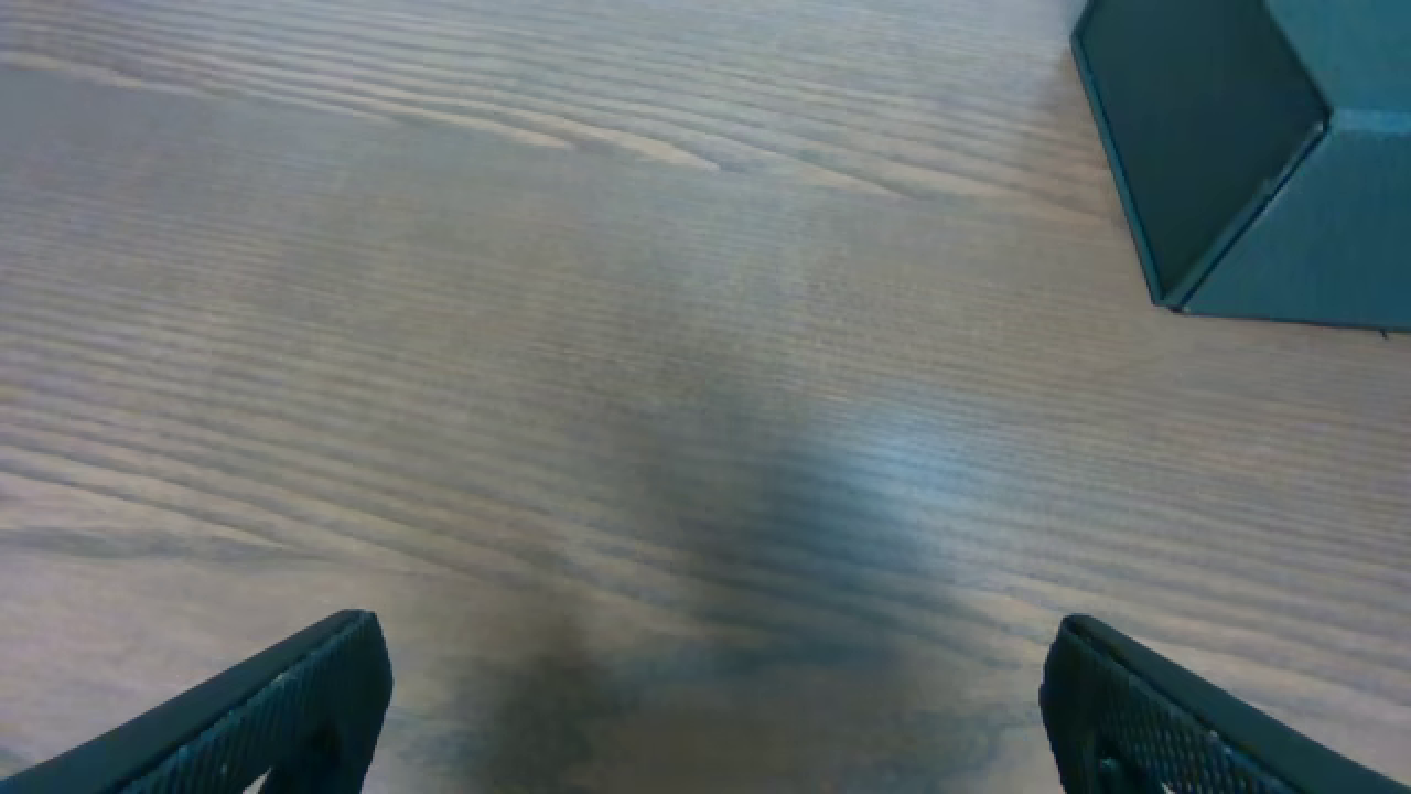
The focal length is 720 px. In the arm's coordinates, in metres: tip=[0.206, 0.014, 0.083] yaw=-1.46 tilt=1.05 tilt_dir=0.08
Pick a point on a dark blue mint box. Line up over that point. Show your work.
Dark blue mint box: at (1246, 89)
Going straight down, the gripper lands at: (681, 754)
Offset right in the picture ≈ 0.175 m
Offset up in the picture ≈ 0.185 m
Picture right, in the arm's axes = (cos(yaw), sin(yaw)) = (cos(-1.46), sin(-1.46)) = (0.111, -0.994)
Picture up, in the arm's axes = (-sin(yaw), cos(yaw)) = (0.994, 0.111)
Move = offset right × picture right + offset up × picture up = 0.175 × (0.111, -0.994) + 0.185 × (0.994, 0.111) = (0.203, -0.153) m
Goal = tip + move = (0.206, 0.014) + (0.203, -0.153) = (0.409, -0.139) m
Distance to move = √(0.203² + (-0.153)²) = 0.254 m
Lined up already (within 0.02 m)? 0.254 ≥ 0.02, so no
